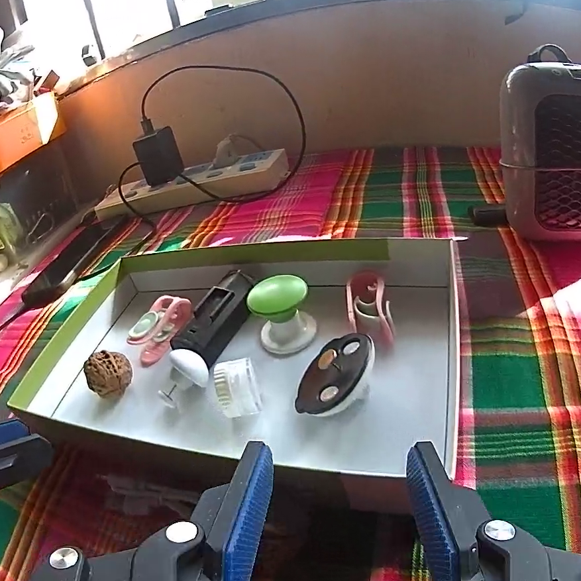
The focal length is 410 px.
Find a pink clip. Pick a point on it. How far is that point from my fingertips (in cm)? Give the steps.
Where the fingertips would meet: pixel (339, 463), depth ≈ 12.9 cm
Pink clip: pixel (369, 317), depth ≈ 21.5 cm
Forward = object depth − fingertip depth = 21.5 − 12.9 = 8.6 cm
Right of the fingertips ≈ 1.7 cm
Down from the fingertips ≈ -5.4 cm
Total distance = √(forward² + right² + down²) = √(8.6² + 1.7² + (-5.4)²) = 10.3 cm
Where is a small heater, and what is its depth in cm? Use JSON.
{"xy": [572, 123], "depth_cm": 19.9}
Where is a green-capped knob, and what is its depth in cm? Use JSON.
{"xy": [277, 297], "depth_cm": 21.0}
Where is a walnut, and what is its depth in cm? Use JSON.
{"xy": [108, 371], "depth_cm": 20.4}
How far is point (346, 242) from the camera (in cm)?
23.3
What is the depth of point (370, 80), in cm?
41.1
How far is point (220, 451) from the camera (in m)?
0.185
